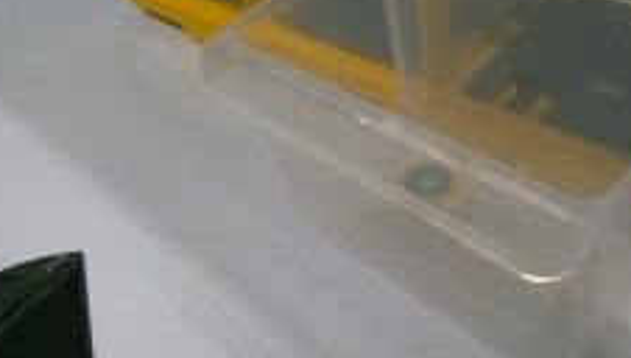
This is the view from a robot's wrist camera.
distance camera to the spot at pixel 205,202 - 28.1 cm
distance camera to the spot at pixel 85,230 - 28.5 cm
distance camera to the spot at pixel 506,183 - 11.7 cm
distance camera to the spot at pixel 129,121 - 34.2 cm
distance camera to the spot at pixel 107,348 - 23.5 cm
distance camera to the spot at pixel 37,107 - 37.3 cm
